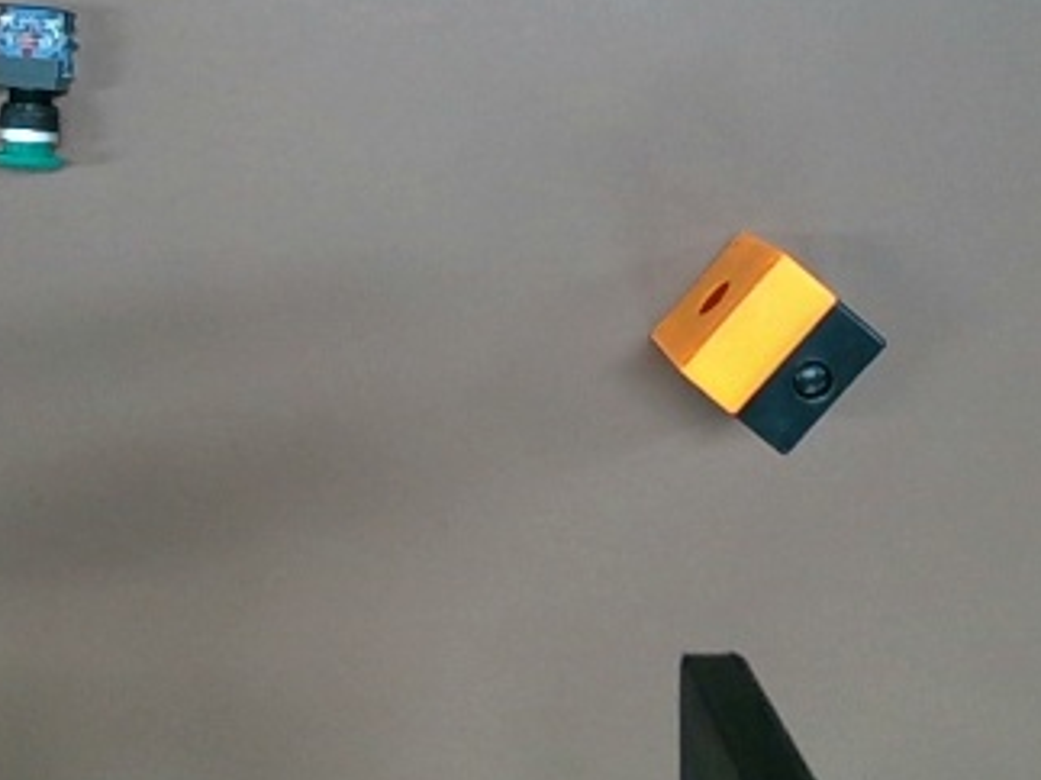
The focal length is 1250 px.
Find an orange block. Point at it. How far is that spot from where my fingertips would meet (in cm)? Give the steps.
Where the fingertips would meet: at (315, 678), depth ≈ 16.4 cm
Orange block: at (752, 307), depth ≈ 56.7 cm
Ahead = object depth - fingertip depth = 56.7 - 16.4 = 40.3 cm
Right of the fingertips ≈ 17.2 cm
Down from the fingertips ≈ -2.2 cm
Total distance = √(ahead² + right² + down²) = √(40.3² + 17.2² + (-2.2)²) = 43.9 cm
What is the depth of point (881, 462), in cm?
65.7
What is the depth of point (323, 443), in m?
0.655
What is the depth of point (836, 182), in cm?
63.5
